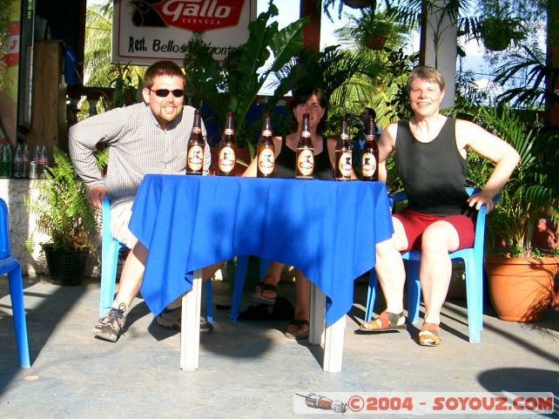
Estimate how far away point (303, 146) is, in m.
4.133
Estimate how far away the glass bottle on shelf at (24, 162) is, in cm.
696.1
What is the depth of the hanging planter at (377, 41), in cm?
1087.5
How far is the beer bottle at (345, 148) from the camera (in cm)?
423.8
